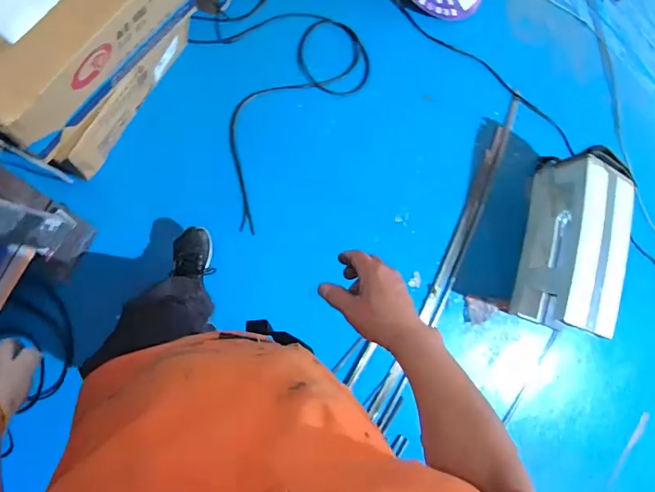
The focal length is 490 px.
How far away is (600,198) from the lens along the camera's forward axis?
1351 mm

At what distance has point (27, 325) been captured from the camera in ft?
3.480

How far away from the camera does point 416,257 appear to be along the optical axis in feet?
4.754

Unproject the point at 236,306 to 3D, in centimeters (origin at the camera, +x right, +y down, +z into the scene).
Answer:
(-24.2, 16.3, 129.5)

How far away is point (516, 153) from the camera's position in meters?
1.558

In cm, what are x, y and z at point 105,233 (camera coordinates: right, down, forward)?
(-57.7, -3.1, 118.8)

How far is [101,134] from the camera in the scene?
1.040 metres

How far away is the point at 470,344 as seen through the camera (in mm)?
1528

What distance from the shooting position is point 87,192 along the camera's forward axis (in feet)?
3.800

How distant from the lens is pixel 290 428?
0.286m

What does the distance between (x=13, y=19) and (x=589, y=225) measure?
153.9 centimetres

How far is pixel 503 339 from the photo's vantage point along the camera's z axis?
157.0cm

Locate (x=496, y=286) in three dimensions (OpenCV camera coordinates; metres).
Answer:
(0.564, 0.130, 1.545)
